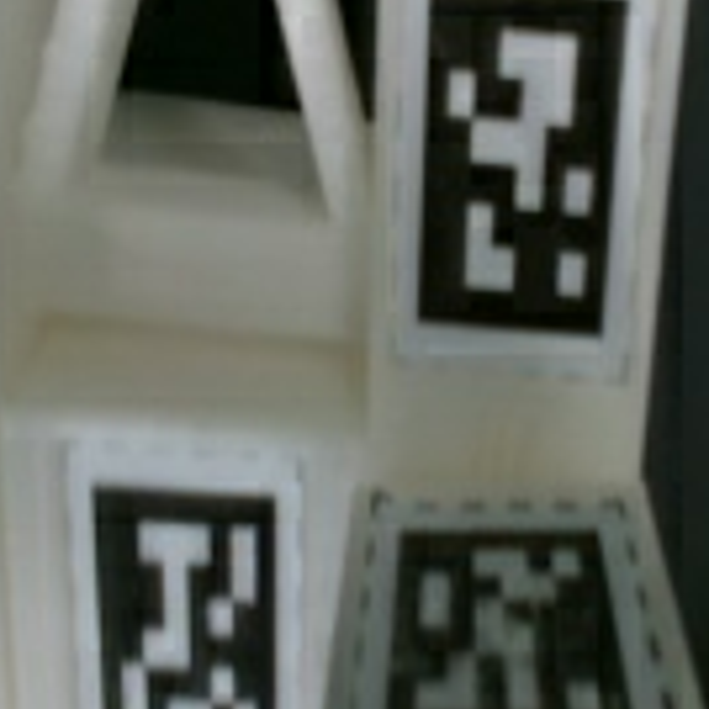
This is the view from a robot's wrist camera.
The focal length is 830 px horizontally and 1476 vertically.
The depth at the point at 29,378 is 94 mm.
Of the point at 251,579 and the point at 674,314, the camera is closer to the point at 251,579.
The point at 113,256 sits 97 mm from the camera.
